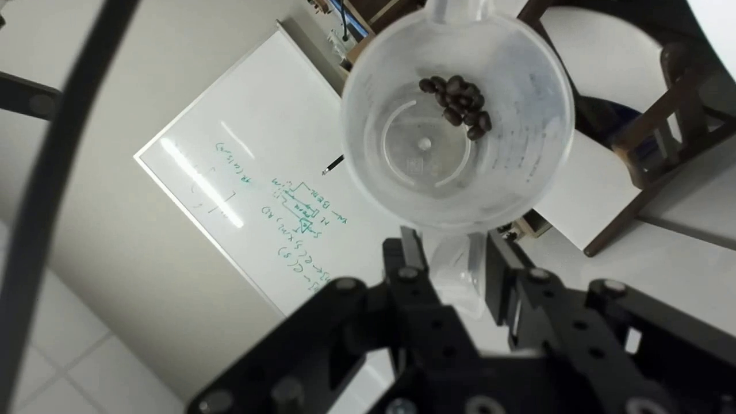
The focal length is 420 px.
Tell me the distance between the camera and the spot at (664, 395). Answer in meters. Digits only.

0.08

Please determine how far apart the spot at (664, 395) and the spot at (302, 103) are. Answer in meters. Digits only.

2.43

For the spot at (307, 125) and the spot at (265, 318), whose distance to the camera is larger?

spot at (265, 318)

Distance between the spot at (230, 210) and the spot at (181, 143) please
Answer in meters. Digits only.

0.48

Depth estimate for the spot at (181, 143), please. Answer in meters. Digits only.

2.48

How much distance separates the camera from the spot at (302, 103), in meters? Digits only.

2.38

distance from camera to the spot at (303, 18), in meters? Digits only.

2.29

